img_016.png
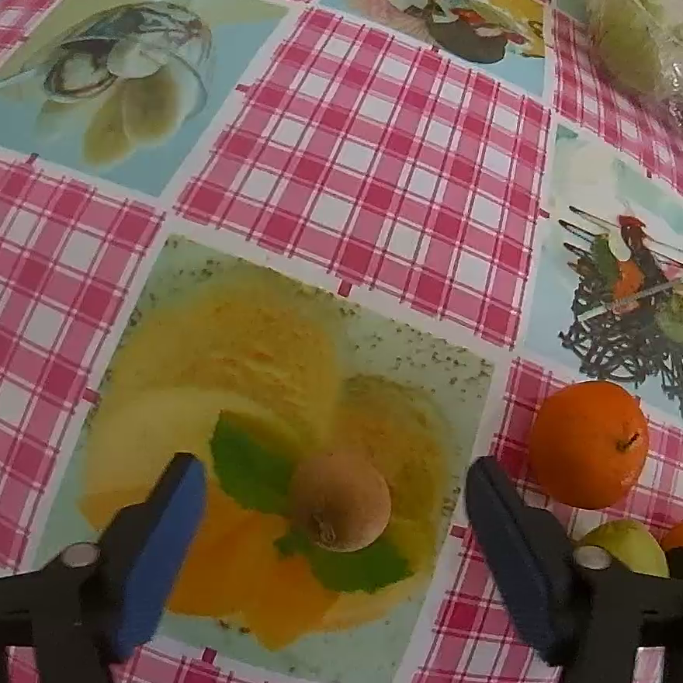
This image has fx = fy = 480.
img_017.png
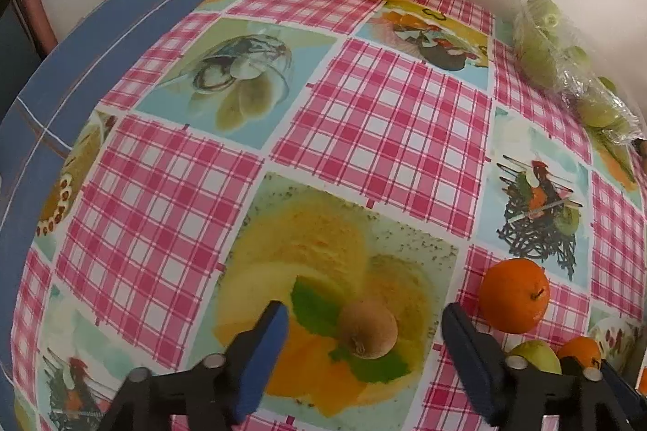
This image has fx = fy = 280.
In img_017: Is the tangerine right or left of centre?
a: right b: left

a

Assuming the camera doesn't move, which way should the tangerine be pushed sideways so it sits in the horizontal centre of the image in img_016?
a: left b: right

a

